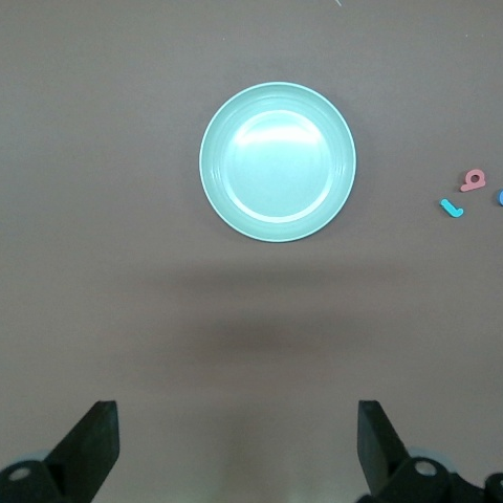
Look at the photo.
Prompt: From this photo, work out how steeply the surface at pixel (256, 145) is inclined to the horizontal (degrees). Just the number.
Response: 1

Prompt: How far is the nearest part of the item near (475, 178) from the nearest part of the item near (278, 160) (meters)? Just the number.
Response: 0.15

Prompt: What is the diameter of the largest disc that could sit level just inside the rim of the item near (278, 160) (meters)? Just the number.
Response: 0.19

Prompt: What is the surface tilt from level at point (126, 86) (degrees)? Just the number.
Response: 0

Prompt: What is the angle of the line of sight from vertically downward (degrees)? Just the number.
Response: 11

